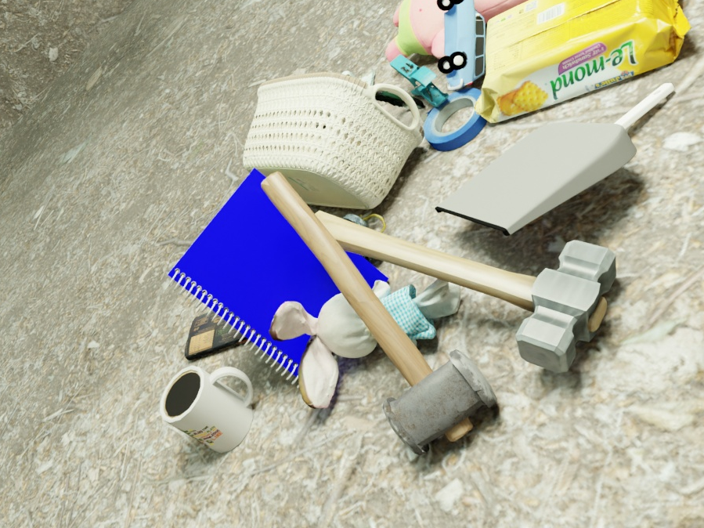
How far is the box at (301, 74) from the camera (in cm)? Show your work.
Edge pixels: (258, 92), (374, 70)
Physical size across the line of sight ≈ 19.6 cm
Apparent size = √((374 - 258)² + (92 - 70)²) = 118 px
Focal length ≈ 720 px
Distance = focal length · physical size / apparent size = 720 · 19.6 / 118 = 119.6 cm
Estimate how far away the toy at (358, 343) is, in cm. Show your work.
Edge pixels: (300, 392), (460, 287)
Physical size across the line of sight ≈ 21.2 cm
Apparent size = √((460 - 300)² + (392 - 287)²) = 191 px
Distance = focal length · physical size / apparent size = 720 · 21.2 / 191 = 79.9 cm
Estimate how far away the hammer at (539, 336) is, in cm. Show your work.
Edge pixels: (322, 223), (615, 257)
Physical size across the line of sight ≈ 30.0 cm
Apparent size = √((615 - 322)² + (257 - 223)²) = 295 px
Distance = focal length · physical size / apparent size = 720 · 30.0 / 295 = 73.2 cm
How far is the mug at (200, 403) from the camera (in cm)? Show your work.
Edge pixels: (160, 411), (253, 411)
Physical size across the line of sight ≈ 11.5 cm
Apparent size = 253 - 160 = 93 px
Distance = focal length · physical size / apparent size = 720 · 11.5 / 93 = 89.0 cm
